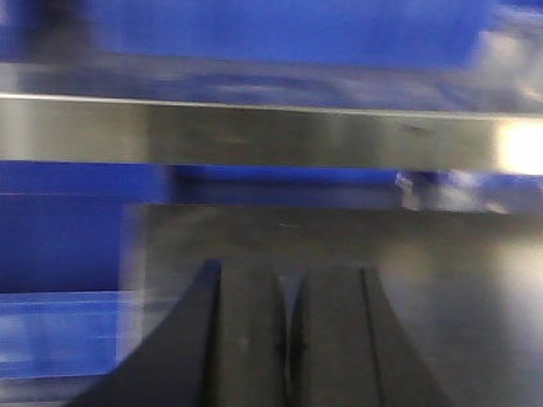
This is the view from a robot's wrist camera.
Q1. Please determine how far apart the point at (x=167, y=239) and the point at (x=307, y=155) are. Answer in inches. Return JSON.
A1. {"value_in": 4.9}

Q2. I need to know: is the shelf at (x=260, y=126) over 30 in from the camera? Return JSON.
A2. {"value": false}

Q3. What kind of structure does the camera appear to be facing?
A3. It appears to be facing shiny metal shelving.

Q4. Could you check which is nearer to the camera, the point at (x=62, y=110) or the point at (x=104, y=239)? Return JSON.
A4. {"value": "point at (x=62, y=110)"}

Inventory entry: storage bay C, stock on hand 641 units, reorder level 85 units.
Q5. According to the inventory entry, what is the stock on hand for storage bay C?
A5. The stock on hand is 641 units.

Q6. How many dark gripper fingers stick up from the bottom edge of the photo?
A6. There are two dark gripper fingers.

Q7. Would the point at (x=307, y=155) be more than 30 in from the camera in this shot? Return JSON.
A7. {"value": false}

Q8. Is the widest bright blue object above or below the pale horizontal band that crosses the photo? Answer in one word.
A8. Above

